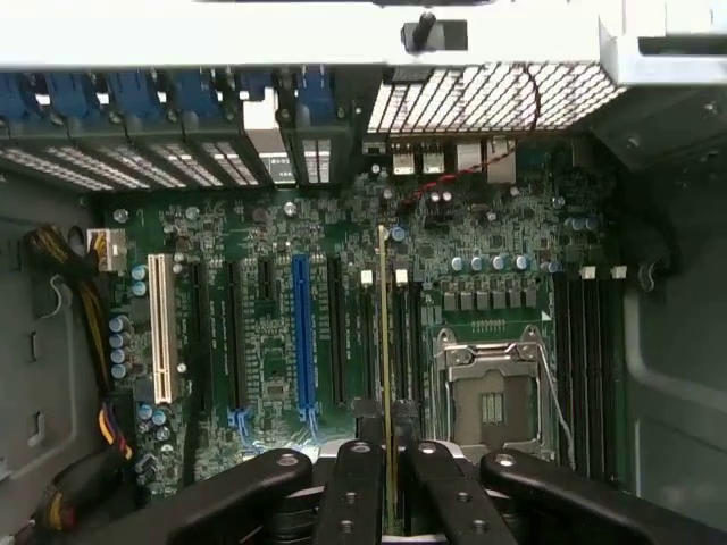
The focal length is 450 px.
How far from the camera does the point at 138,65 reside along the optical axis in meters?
0.12

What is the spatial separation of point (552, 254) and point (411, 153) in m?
0.11

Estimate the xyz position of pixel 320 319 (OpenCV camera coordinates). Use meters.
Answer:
(-0.026, 0.026, 0.277)

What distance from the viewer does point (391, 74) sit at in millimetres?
143

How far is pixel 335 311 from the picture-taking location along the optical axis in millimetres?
273

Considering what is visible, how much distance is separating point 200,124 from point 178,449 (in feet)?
0.66

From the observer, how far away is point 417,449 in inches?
4.39

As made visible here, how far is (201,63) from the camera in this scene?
12.5 centimetres

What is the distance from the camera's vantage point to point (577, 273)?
272mm

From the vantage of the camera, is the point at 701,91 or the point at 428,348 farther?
the point at 428,348

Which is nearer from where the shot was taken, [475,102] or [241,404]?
[475,102]

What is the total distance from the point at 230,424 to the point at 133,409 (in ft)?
0.20

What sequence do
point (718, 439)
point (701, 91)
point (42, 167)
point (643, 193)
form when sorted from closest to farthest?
point (701, 91)
point (42, 167)
point (718, 439)
point (643, 193)

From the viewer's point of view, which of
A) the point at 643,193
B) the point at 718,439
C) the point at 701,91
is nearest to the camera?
the point at 701,91

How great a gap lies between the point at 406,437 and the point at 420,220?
180mm

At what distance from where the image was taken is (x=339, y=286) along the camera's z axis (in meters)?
0.27

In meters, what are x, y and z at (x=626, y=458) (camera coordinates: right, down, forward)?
(0.174, 0.119, 0.291)

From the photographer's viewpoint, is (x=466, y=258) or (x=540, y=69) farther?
(x=466, y=258)

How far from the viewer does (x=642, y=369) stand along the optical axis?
0.931 feet

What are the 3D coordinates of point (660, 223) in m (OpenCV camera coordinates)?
(0.176, -0.032, 0.261)

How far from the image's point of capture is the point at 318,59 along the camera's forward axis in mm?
127

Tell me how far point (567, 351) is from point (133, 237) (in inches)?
11.02
